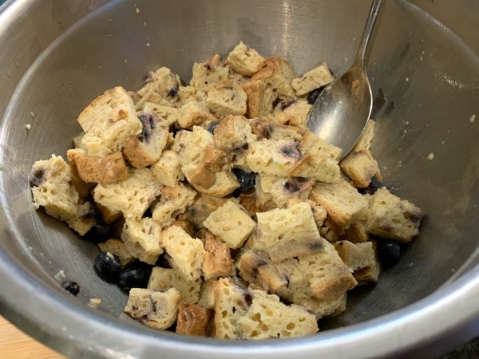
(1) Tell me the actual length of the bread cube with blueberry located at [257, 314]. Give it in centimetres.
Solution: 3.9
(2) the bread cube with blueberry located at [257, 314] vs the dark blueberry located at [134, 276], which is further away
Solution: dark blueberry
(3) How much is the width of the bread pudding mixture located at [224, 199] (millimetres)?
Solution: 166
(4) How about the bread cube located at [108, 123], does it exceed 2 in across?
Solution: No.
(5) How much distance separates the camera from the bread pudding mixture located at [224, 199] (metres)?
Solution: 0.318
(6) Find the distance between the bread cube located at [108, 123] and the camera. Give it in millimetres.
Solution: 298
